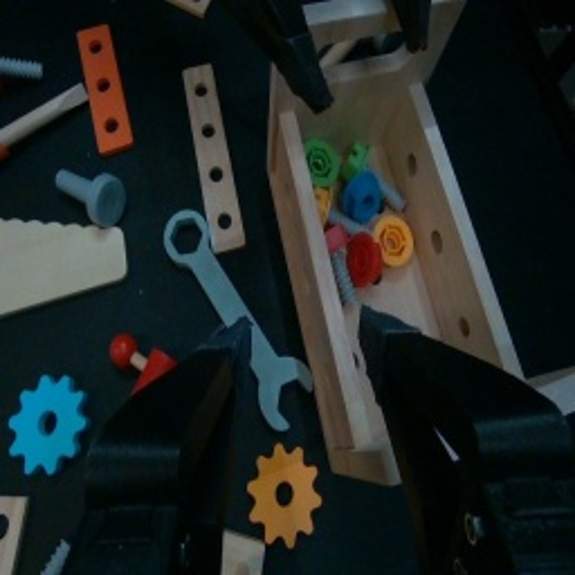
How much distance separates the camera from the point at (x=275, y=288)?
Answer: 27.3 cm.
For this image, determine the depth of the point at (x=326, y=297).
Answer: 20.2 cm.
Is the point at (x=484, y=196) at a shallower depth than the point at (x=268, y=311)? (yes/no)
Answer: No.
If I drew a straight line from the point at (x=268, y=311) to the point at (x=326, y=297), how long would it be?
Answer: 7.6 cm.
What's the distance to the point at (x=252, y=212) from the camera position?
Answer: 28.9 cm.
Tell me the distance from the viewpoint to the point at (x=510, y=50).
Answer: 37.3 cm.
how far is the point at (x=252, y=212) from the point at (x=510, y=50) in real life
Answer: 31.4 cm.
